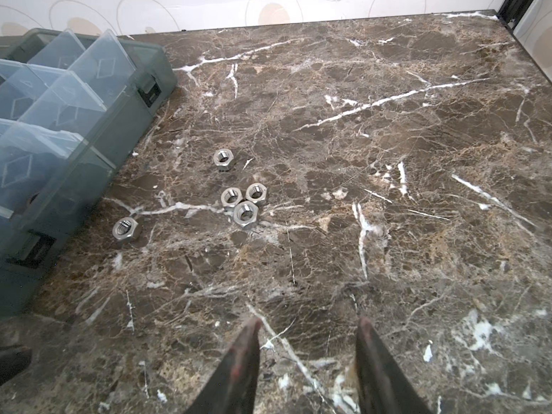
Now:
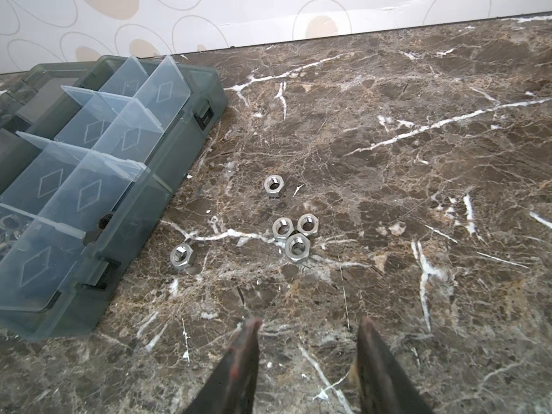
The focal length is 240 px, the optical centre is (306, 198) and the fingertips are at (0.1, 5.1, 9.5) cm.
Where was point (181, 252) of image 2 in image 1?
[124, 225]
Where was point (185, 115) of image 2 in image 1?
[127, 89]
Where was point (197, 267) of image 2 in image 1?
[142, 240]
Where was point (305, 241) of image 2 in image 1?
[253, 208]
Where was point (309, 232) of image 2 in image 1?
[257, 200]
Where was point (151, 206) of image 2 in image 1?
[90, 182]
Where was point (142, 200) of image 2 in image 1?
[79, 175]
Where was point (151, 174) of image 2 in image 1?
[89, 146]
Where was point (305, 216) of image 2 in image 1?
[253, 185]
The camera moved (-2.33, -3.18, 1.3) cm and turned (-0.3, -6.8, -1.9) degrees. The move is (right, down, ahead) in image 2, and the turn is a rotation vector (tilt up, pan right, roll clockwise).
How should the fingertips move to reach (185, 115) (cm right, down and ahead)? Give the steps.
Same point in image 1: (127, 89)
Lens distortion: small
With the camera's turn undone = (127, 89) rotated by (0.3, 6.8, 1.9) degrees = (171, 91)
Parallax in y = 91 − 115 = -24 px
Pixels from centre = 91 − 198 = -107 px
Depth = (focal length × move down − pixels from centre × move ahead) ÷ parallax = (240 × (-3.18) − (-107) × 1.3) ÷ (-24) = (-763.2 − (-139.1)) ÷ (-24) = -624.1 ÷ (-24) = 26.0 cm
Right of the camera ≈ -13.2 cm
Down from the camera ≈ -8.3 cm
Offset = (right, down, depth) − fingertips = (-13.2, -8.3, 26.0) − (0.1, 5.1, 9.5) = (-13.3, -13.4, 16.5) cm
Is that point where the fingertips would close? no
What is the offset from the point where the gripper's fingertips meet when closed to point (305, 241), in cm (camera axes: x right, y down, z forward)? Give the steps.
Same point in image 1: (253, 208)
Lens distortion: small, but non-square pixels can throw off triangulation
Estimated depth ≈ 22.8 cm
Right of the camera ≈ 0.0 cm
Down from the camera ≈ 3.8 cm
Offset = (right, down, depth) − fingertips = (0.0, 3.8, 22.8) − (0.1, 5.1, 9.5) = (-0.1, -1.3, 13.3) cm
Is that point where the fingertips would close? no
